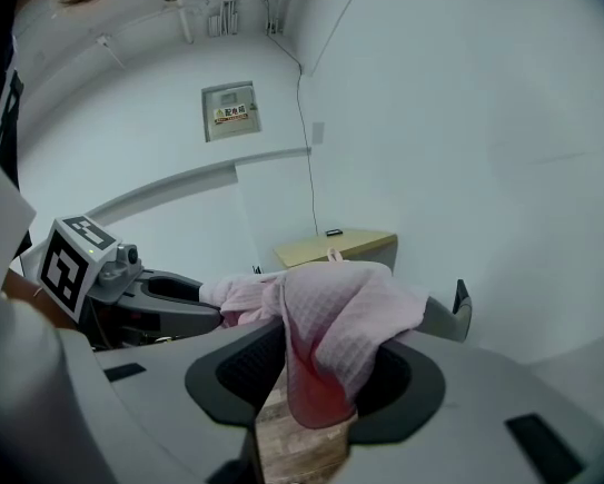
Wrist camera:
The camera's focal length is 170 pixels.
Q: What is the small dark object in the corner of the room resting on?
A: It is resting on a light wooden surface.
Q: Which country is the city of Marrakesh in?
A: Marrakesh is in Morocco.
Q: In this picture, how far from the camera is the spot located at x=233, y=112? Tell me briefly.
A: Depth: 113.8 centimetres.
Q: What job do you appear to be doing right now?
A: I appear to be handling a piece of pink fabric, possibly to fold or spread it out, along with another gripper.
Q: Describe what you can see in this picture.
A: A gripper holds a pink, grid-textured cloth in a white-walled room, with another gripper carrying a black-and-white marker cube on the left, a wooden-topped piece of furniture in the corner and a metal panel high on the wall.
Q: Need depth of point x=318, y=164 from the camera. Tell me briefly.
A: 133.5 centimetres or so.
